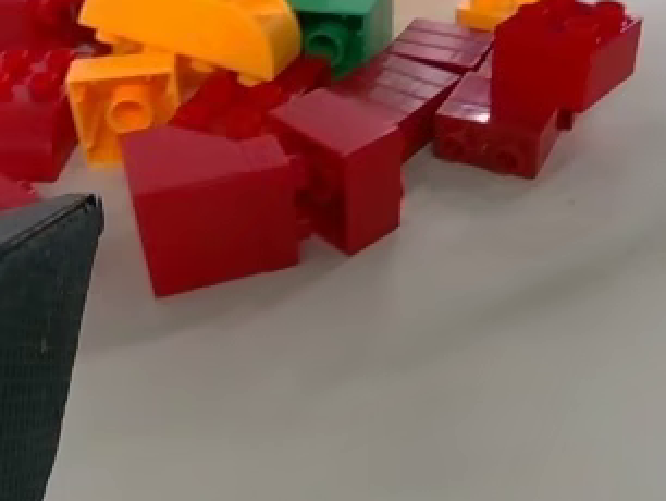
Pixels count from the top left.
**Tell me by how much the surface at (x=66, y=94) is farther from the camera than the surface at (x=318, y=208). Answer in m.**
0.036 meters

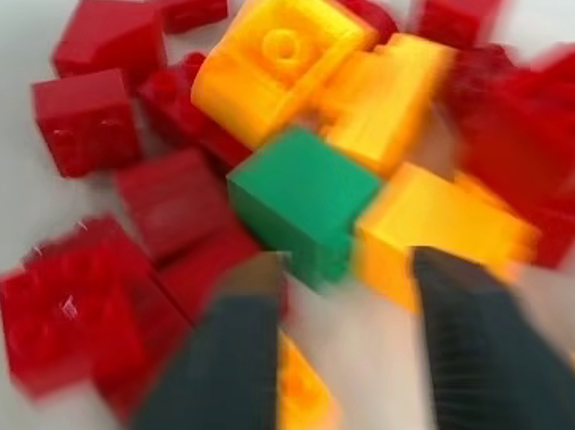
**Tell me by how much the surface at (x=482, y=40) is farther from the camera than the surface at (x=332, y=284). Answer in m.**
0.040 meters

